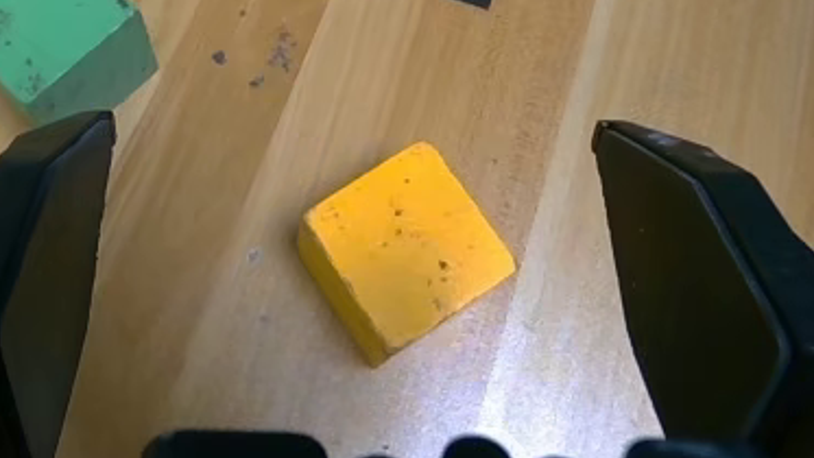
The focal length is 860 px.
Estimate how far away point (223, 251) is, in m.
0.247
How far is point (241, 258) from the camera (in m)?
0.246
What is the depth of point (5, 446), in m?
0.082
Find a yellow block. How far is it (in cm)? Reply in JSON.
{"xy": [398, 249], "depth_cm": 20.9}
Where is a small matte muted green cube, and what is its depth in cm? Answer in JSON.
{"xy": [44, 25], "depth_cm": 22.5}
